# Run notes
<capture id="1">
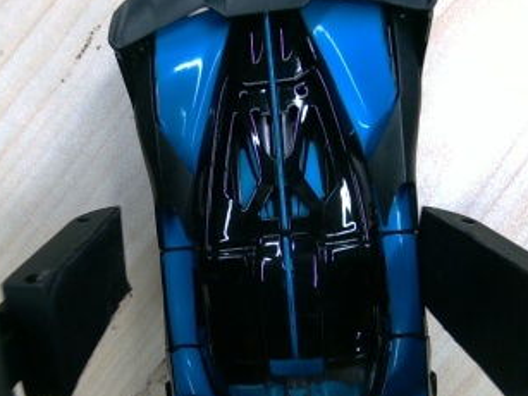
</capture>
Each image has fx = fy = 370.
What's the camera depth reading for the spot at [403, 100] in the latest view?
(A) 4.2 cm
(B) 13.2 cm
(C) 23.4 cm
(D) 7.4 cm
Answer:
(D) 7.4 cm
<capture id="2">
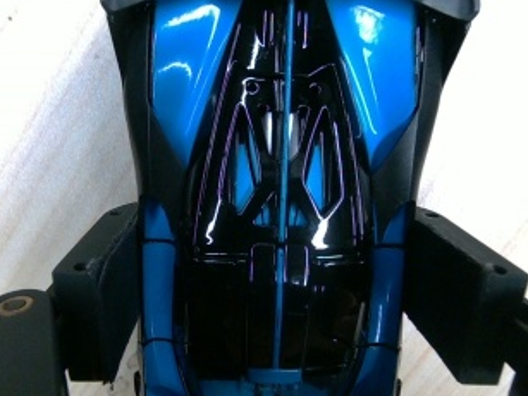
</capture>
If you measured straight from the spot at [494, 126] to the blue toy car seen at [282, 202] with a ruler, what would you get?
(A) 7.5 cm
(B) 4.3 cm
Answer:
(A) 7.5 cm
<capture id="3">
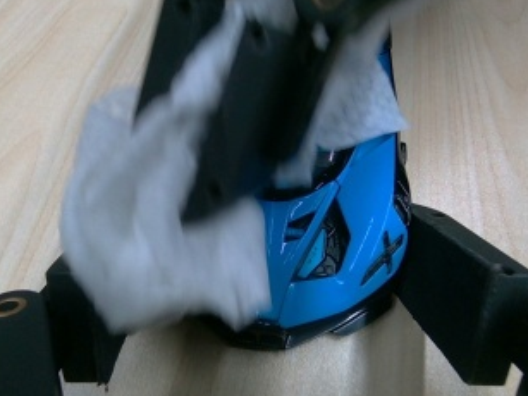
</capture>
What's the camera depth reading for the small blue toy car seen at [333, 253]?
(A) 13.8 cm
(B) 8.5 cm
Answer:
(B) 8.5 cm
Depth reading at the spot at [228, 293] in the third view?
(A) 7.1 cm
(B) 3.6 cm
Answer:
(A) 7.1 cm
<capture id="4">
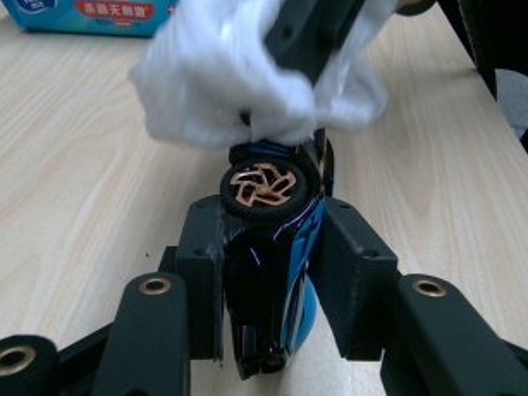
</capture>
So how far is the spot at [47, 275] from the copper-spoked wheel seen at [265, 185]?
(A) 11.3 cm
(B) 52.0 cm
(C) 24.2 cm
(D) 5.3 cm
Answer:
(A) 11.3 cm
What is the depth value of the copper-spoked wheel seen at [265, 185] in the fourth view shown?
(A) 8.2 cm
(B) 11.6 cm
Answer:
(A) 8.2 cm
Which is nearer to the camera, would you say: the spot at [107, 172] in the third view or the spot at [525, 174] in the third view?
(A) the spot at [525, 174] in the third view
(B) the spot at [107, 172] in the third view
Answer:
(B) the spot at [107, 172] in the third view
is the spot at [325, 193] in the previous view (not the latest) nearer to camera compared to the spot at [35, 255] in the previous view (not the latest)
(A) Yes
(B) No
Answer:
(A) Yes
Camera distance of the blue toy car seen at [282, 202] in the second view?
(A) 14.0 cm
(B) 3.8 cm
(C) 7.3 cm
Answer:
(C) 7.3 cm
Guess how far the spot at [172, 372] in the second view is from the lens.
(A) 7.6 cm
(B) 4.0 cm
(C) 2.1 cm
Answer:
(A) 7.6 cm
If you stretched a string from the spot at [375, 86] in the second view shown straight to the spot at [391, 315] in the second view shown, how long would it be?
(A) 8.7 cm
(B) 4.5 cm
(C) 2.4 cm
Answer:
(B) 4.5 cm
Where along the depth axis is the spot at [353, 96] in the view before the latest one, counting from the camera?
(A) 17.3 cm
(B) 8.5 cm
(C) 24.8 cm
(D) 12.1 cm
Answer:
(B) 8.5 cm
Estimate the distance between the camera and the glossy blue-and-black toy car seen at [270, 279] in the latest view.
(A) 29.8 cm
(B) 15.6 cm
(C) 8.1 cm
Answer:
(C) 8.1 cm
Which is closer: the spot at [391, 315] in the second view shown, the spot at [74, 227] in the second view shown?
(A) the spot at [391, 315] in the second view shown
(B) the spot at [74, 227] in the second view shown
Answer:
(A) the spot at [391, 315] in the second view shown
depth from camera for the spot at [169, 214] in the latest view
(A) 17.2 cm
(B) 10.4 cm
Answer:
(A) 17.2 cm
